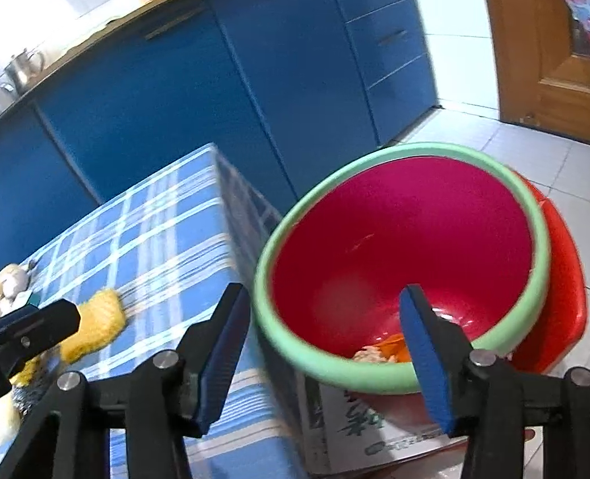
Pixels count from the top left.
Q1. For the red stool located at [558, 296] and the red basin located at [403, 234], which is farther from the camera?
A1. The red basin is the farther one.

Q2. From where this photo was taken, how far away is the spot at [568, 57]?
A2. Maybe 717 mm.

Q3. Which lies at a shorter distance from the camera: the spot at [126, 241] or the spot at [258, 419]?
A3. The spot at [258, 419] is nearer.

